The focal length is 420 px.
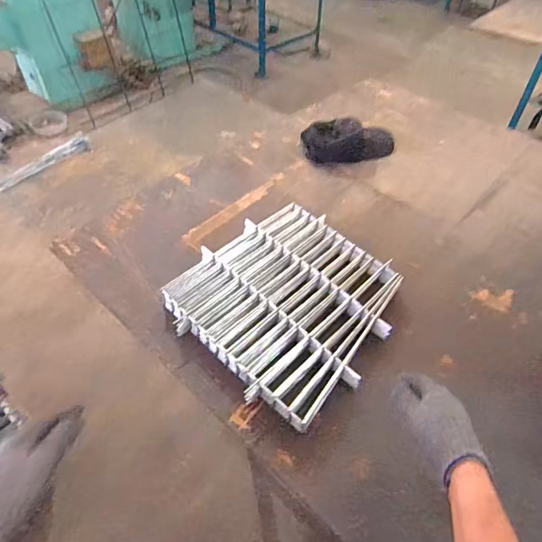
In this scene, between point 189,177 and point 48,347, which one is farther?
point 48,347

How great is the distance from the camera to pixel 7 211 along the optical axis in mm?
2237

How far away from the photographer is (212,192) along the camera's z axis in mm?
1032

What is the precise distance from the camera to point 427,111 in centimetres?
127.4

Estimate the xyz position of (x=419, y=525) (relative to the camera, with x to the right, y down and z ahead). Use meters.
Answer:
(0.206, 0.348, 0.592)

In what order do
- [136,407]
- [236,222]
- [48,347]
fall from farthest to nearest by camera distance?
[48,347]
[136,407]
[236,222]

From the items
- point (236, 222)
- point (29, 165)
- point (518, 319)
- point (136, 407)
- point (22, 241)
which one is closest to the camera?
point (518, 319)

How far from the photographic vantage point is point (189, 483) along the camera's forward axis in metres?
1.45

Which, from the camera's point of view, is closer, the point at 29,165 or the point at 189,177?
the point at 189,177

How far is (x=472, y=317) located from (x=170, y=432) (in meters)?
1.11

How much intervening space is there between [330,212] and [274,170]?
0.19m

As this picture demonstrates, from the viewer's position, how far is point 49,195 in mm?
2292

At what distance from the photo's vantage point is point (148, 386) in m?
1.54

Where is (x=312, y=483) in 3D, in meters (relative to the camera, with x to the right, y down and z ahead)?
(0.063, 0.308, 0.637)

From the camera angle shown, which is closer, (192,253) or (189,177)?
(192,253)

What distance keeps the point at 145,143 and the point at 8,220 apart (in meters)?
0.88

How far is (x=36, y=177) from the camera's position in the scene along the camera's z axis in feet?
7.85

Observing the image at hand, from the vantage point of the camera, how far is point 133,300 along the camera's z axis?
2.724ft

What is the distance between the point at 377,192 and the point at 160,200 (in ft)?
1.72

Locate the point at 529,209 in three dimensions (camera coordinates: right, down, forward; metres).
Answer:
(0.627, -0.149, 0.972)

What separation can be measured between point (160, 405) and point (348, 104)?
3.936 ft

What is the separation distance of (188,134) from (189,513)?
214.2 cm

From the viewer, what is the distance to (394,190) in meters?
1.04
